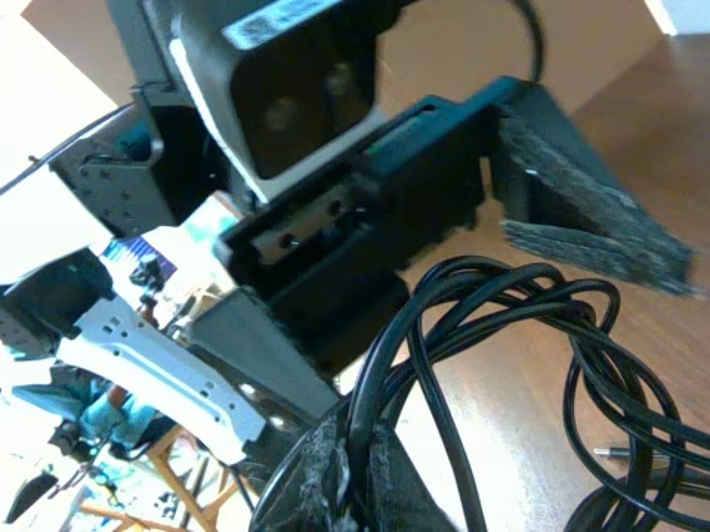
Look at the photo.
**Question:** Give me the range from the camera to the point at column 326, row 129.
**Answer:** 13.2 centimetres.

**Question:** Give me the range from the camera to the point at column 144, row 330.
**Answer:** 45.5 centimetres.

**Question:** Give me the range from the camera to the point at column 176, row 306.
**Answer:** 243.1 centimetres.

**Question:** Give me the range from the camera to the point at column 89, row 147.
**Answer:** 25.0 centimetres.

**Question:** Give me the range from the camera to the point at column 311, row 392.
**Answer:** 12.4 centimetres.

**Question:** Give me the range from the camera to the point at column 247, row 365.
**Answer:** 12.7 centimetres.

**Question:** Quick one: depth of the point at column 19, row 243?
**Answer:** 33.9 centimetres.

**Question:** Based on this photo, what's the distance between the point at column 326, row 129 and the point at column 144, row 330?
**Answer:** 38.8 centimetres.

